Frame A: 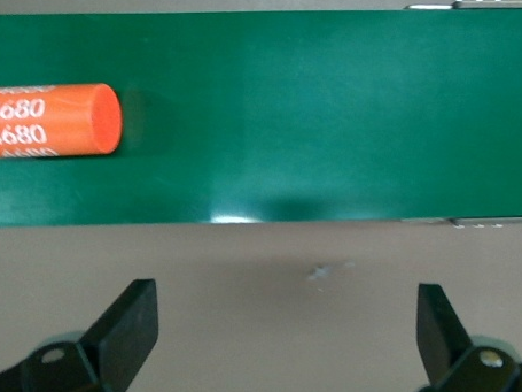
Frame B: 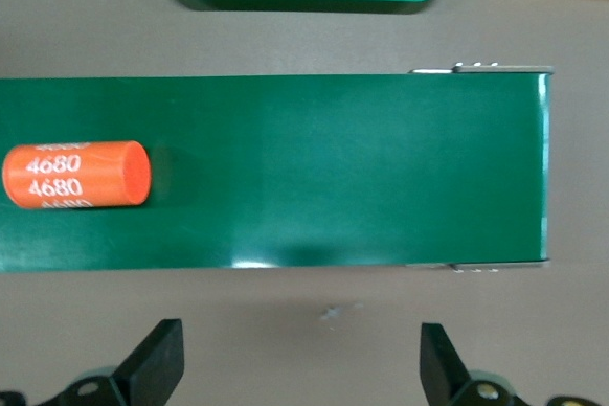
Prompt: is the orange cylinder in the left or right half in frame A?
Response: left

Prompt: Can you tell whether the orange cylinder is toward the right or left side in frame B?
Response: left

